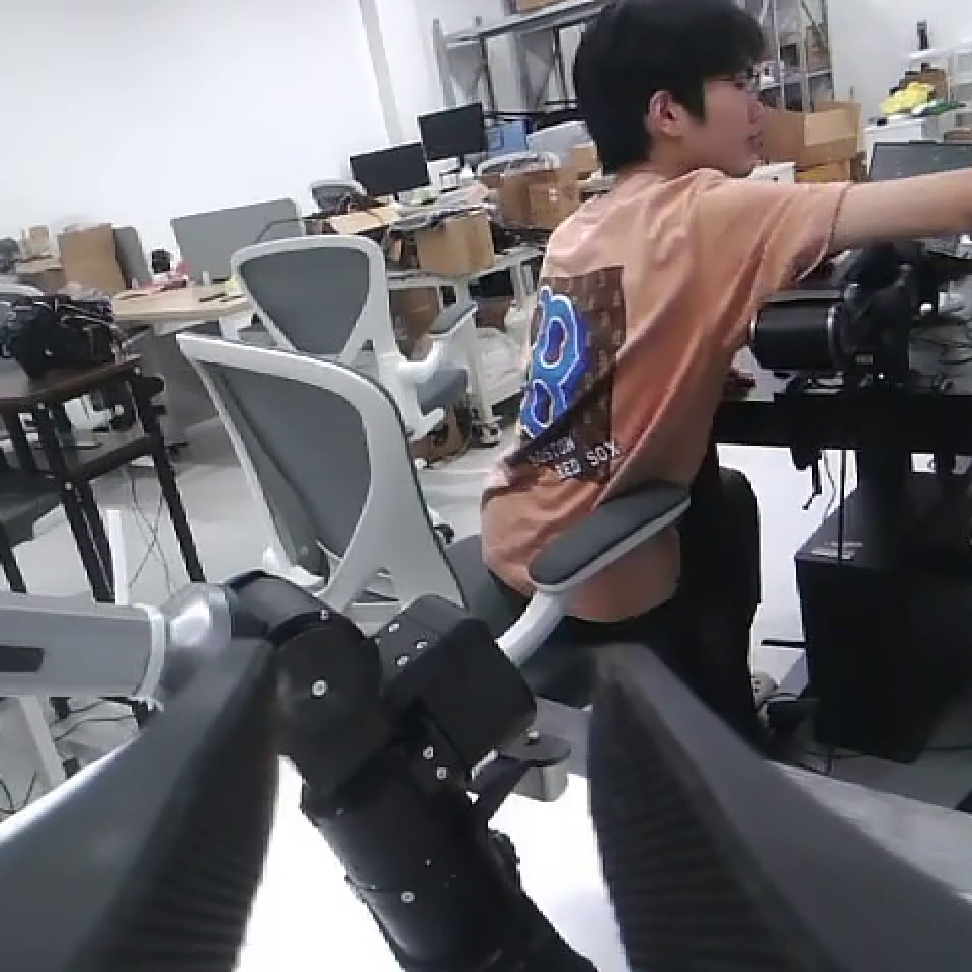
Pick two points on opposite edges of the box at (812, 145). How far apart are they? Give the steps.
Actual span ≈ 32.1 cm
Edge pixels: (812, 112), (812, 167)
Span in pixels = 167 - 112 = 55 px
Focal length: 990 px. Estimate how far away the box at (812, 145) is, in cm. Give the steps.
Distance = focal length * actual span / span in pixels = 990 * 32.1 / 55 = 577.8 cm
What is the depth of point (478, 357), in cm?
366.8
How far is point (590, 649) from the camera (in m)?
1.400
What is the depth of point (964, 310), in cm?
163.0
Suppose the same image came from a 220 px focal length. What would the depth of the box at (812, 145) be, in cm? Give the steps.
Distance = focal length * actual span / span in pixels = 220 * 32.1 / 55 = 128.4 cm
